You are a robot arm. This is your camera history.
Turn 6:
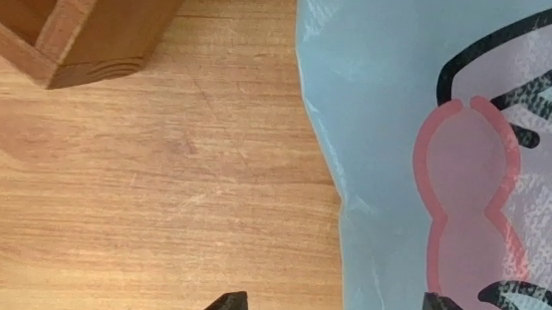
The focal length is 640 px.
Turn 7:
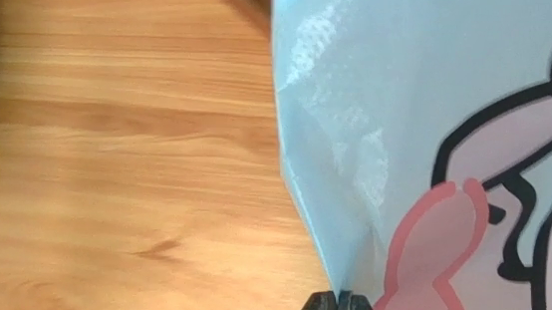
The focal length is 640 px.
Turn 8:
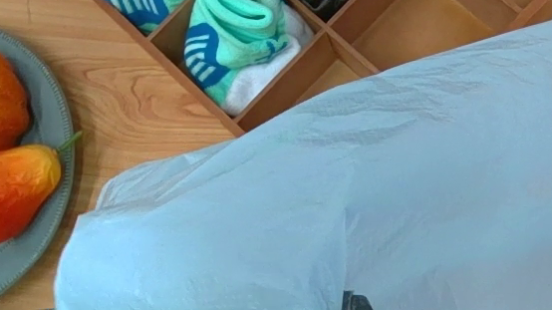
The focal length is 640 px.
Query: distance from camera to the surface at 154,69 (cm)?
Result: 49.0 centimeters
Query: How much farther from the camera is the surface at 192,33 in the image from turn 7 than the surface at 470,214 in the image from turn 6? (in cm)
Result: 15.3 centimeters
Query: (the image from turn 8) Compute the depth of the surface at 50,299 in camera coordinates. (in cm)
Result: 46.3 centimeters
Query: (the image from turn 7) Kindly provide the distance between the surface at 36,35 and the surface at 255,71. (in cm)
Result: 12.6 centimeters
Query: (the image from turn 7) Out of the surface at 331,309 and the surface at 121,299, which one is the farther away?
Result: the surface at 121,299
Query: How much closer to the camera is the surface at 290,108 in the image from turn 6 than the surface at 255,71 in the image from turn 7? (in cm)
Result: 13.3 centimeters
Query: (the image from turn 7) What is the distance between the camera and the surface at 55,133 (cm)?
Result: 35.0 centimeters
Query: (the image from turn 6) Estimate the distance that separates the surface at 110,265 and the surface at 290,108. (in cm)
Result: 7.7 centimeters
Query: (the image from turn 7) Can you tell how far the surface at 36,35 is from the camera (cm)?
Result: 36.0 centimeters
